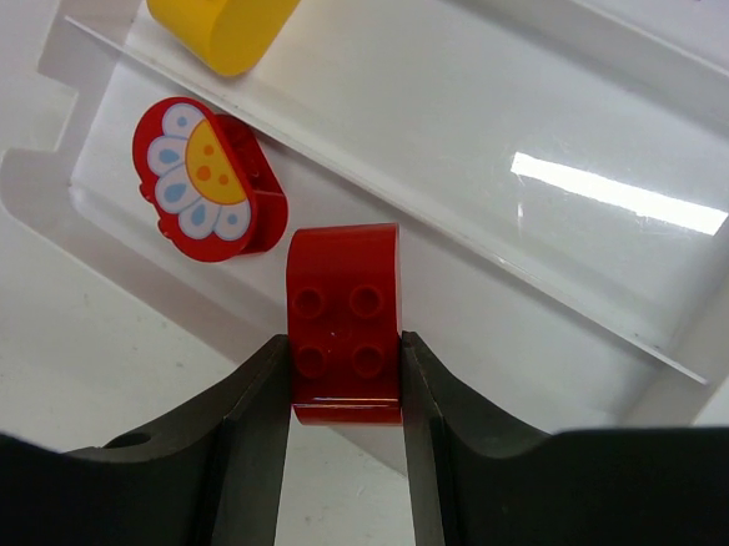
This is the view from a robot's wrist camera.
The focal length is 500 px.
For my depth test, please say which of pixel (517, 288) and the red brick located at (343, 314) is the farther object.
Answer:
pixel (517, 288)
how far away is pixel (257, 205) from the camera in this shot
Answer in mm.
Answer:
roughly 177 mm
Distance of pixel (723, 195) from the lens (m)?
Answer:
roughly 0.171 m
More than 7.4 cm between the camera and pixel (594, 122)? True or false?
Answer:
true
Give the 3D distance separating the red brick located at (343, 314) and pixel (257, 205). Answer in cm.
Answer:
roughly 6.5 cm
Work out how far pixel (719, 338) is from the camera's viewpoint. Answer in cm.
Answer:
roughly 15.6 cm
